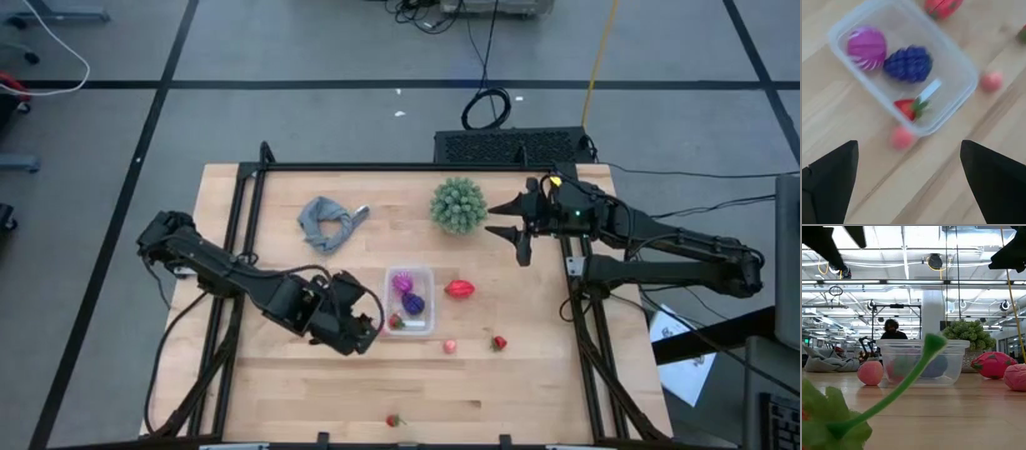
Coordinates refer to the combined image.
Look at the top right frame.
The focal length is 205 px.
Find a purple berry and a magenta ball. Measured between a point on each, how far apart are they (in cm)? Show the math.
Purple berry: pixel (908, 64), depth ≈ 25.6 cm
Magenta ball: pixel (865, 47), depth ≈ 24.6 cm
Difference in the image plane ≈ 5.6 cm
Depth difference = 25.6 − 24.6 = 1.0 cm
Total distance = √(difference in the image plane² + depth difference²) = √(5.6² + 1.0²) = 5.7 cm
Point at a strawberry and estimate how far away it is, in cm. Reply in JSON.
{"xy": [910, 108], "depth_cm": 25.8}
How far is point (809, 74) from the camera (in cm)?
27.4
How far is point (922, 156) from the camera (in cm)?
28.3
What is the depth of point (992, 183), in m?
0.079
